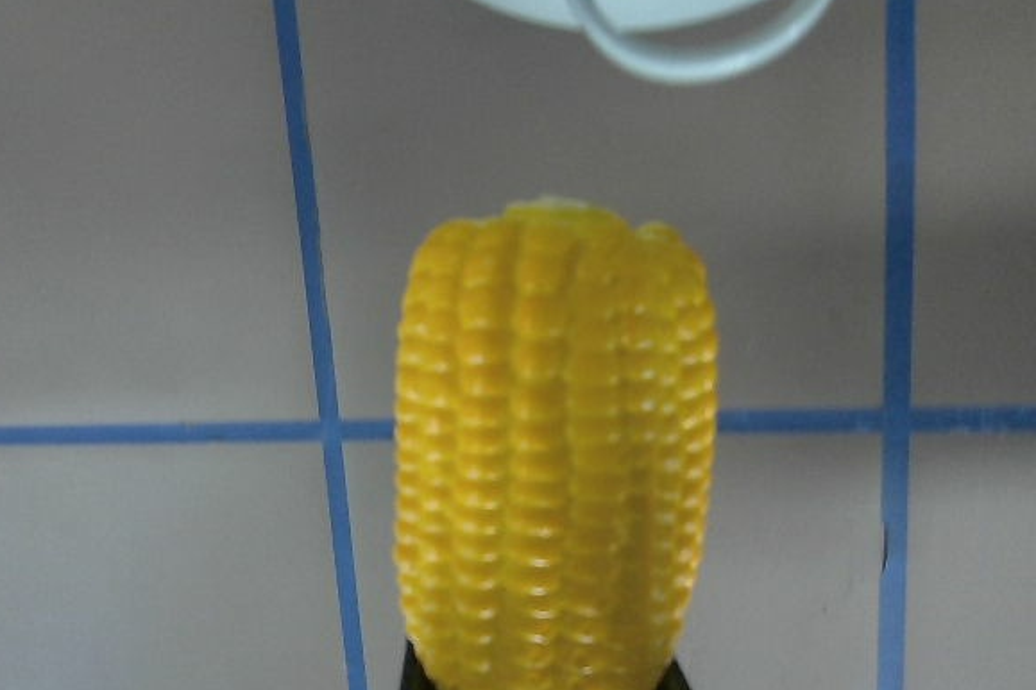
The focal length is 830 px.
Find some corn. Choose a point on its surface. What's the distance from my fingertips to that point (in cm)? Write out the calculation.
Where the fingertips would meet: at (532, 678), depth ≈ 16.0 cm
Corn: at (557, 374), depth ≈ 11.4 cm
Ahead = object depth - fingertip depth = 11.4 - 16.0 = -4.6 cm
Right of the fingertips ≈ 0.0 cm
Down from the fingertips ≈ -5.9 cm
Total distance = √(ahead² + right² + down²) = √((-4.6)² + 0.0² + (-5.9)²) = 7.5 cm
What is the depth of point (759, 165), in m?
0.32
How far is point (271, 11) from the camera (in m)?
0.34
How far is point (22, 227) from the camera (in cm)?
39.0
